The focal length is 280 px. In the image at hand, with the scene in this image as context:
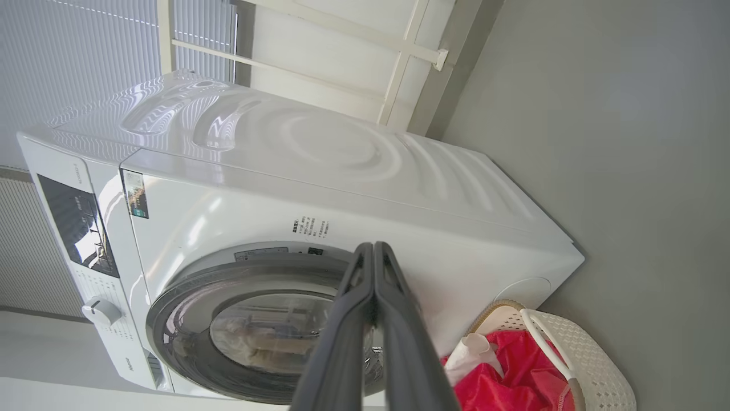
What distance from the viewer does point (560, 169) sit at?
566 mm

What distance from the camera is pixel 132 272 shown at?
41.3 cm

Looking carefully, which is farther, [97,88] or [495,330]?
[97,88]

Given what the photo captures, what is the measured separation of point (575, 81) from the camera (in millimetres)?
570

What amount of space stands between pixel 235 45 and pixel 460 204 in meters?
1.11

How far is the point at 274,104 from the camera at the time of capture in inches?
23.55

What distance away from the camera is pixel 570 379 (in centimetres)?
30.9

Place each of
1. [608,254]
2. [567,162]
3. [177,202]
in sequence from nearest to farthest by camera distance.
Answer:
[177,202]
[608,254]
[567,162]

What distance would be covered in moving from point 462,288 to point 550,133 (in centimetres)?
41.5

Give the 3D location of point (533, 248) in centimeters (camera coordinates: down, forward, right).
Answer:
(6.6, 43.0, 26.2)

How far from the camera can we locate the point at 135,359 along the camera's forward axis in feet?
1.77

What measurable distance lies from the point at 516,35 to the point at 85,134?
101.8cm

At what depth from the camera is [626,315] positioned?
0.39 metres

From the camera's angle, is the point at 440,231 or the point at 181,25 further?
the point at 181,25

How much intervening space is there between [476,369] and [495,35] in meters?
1.00

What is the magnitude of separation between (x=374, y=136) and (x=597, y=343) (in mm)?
532

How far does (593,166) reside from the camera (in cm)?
49.6

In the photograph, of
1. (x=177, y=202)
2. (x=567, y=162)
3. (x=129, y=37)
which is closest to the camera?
(x=177, y=202)

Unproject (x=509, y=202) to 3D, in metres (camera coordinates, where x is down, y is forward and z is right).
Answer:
(-0.006, 0.538, 0.279)

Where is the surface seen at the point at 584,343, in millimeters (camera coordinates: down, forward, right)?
(191, 374, 303)

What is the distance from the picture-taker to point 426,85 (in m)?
1.20

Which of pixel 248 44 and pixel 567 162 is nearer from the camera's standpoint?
pixel 567 162

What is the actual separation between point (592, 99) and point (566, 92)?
78 mm
